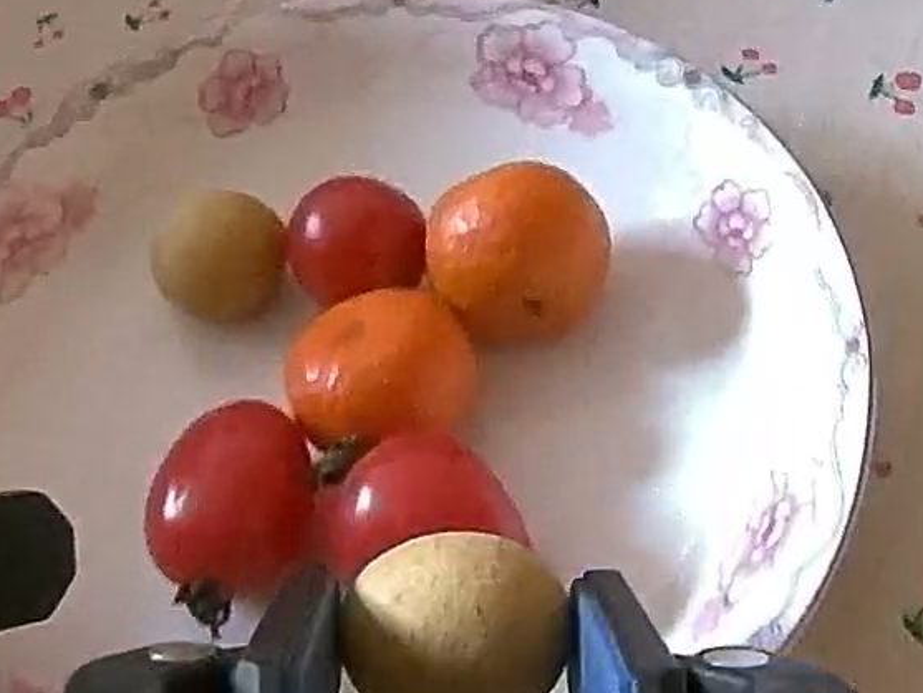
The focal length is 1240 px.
To fit around the orange seen at (512,239), the fingers should spread 3 cm.
The orange seen at (512,239) sits 22 cm from the camera.
The white flowered plate seen at (686,441) sits 22 cm from the camera.
